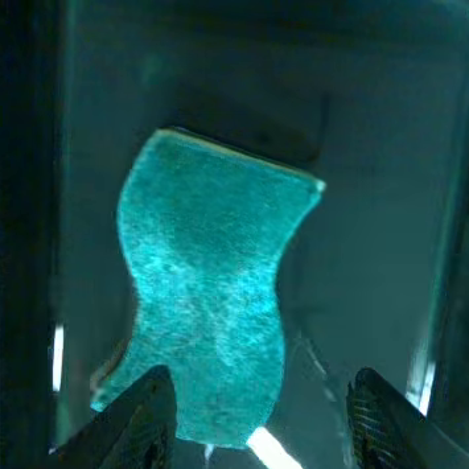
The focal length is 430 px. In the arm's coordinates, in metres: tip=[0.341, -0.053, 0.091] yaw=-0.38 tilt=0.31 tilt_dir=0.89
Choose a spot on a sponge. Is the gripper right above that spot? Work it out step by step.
Sponge: pixel (213, 284)
Spot straight below the gripper: (242, 293)
Offset right in the image ≈ -0.011 m
Offset up in the image ≈ 0.004 m
Image right, in the arm's axes = (cos(yaw), sin(yaw)) = (cos(-0.38), sin(-0.38)) = (0.929, -0.371)
Image up, in the arm's axes = (-sin(yaw), cos(yaw)) = (0.371, 0.929)
Move = offset right · image right + offset up · image up = -0.011 · (0.929, -0.371) + 0.004 · (0.371, 0.929) = (-0.009, 0.008) m
New position = tip + move = (0.341, -0.053) + (-0.009, 0.008) = (0.332, -0.045) m
Length of the move = √((-0.009)² + 0.008²) = 0.012 m
Lined up (within 0.02 m)? 0.012 < 0.02, so yes
